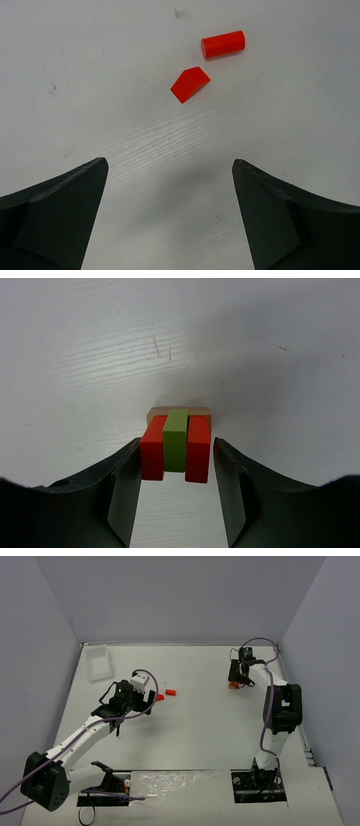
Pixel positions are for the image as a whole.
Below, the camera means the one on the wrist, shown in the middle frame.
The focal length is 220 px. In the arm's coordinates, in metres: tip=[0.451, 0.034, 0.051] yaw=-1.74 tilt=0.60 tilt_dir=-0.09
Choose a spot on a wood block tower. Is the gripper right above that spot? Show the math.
Wood block tower: pixel (197, 449)
Going straight down, the gripper lands at: (178, 443)
Gap right in the image ≈ 0.012 m
Gap up in the image ≈ 0.007 m (measured in the arm's xy plane; from this camera angle, the point appears below the landing spot)
Image right, in the arm's axes = (cos(yaw), sin(yaw)) = (cos(-1.74), sin(-1.74)) = (-0.168, -0.986)
Image up, in the arm's axes = (-sin(yaw), cos(yaw)) = (0.986, -0.168)
Move = gap right × image right + gap up × image up = 0.012 × (-0.168, -0.986) + 0.007 × (0.986, -0.168) = (0.005, -0.013) m
New position = tip + move = (0.451, 0.034) + (0.005, -0.013) = (0.456, 0.021) m
Length of the move = √(0.005² + (-0.013)²) = 0.014 m
Lined up (within 0.02 m)? 0.014 < 0.02, so yes
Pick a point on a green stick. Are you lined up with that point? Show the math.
Green stick: pixel (175, 438)
Going straight down, the gripper lands at: (178, 443)
Gap right in the image ≈ 0.001 m
Gap up in the image ≈ 0.013 m
Image right, in the arm's axes = (cos(yaw), sin(yaw)) = (cos(-1.74), sin(-1.74)) = (-0.168, -0.986)
Image up, in the arm's axes = (-sin(yaw), cos(yaw)) = (0.986, -0.168)
Move = gap right × image right + gap up × image up = 0.001 × (-0.168, -0.986) + 0.013 × (0.986, -0.168) = (0.013, -0.003) m
New position = tip + move = (0.451, 0.034) + (0.013, -0.003) = (0.464, 0.031) m
Length of the move = √(0.013² + (-0.003)²) = 0.013 m
Lined up (within 0.02 m)? 0.013 < 0.02, so yes
